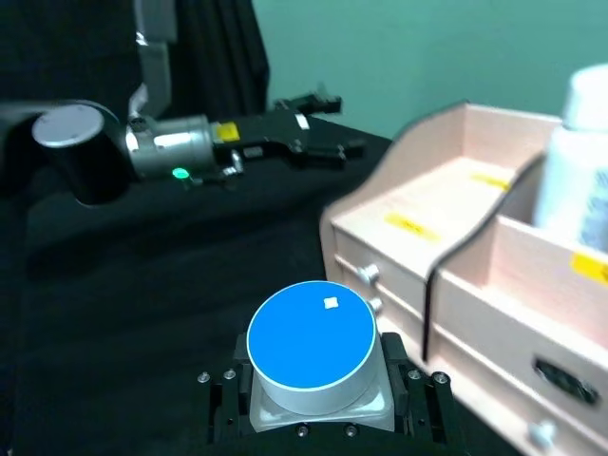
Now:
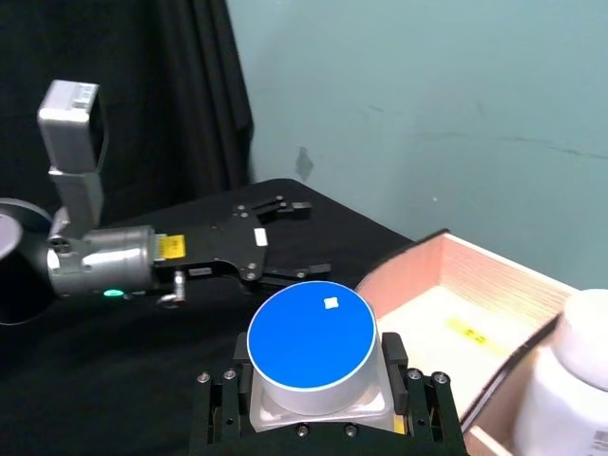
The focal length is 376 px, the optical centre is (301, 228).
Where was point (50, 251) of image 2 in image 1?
[129, 133]
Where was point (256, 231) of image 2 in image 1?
[298, 117]
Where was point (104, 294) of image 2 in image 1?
[174, 174]
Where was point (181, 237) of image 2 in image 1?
[233, 124]
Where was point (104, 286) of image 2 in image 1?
[174, 164]
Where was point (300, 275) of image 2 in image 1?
[340, 148]
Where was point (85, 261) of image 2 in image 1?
[158, 142]
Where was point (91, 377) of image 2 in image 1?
[159, 266]
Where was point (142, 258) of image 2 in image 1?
[204, 139]
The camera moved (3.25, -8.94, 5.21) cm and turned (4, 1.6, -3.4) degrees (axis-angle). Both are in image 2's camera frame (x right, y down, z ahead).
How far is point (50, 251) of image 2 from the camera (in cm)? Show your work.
Same point in image 1: (129, 133)
Lens distortion: small
Without the rotation = (129, 133) rotated by (-4, -1.6, 3.4) degrees = (124, 149)
Disparity in y = 149 - 251 = -102 px
Pixels from centre = 149 - 228 = -79 px
Depth = (focal length * move down - pixels from centre * move ahead) / disparity = (376 * (-8.94) - (-79) * 5.21) / (-102) = (-3361.44 - (-411.59)) / (-102) = -2949.85 / (-102) = 28.9 cm
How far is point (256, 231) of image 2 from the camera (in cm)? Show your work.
Same point in image 1: (298, 117)
Lens distortion: small
Without the rotation = (298, 117) rotated by (-4, -1.6, 3.4) degrees = (293, 145)
Disparity in y = 145 - 231 = -86 px
Pixels from centre = 145 - 228 = -83 px
Depth = (focal length * move down - pixels from centre * move ahead) / disparity = (376 * (-8.94) - (-83) * 5.21) / (-86) = (-3361.44 - (-432.43)) / (-86) = -2929.01 / (-86) = 34.1 cm
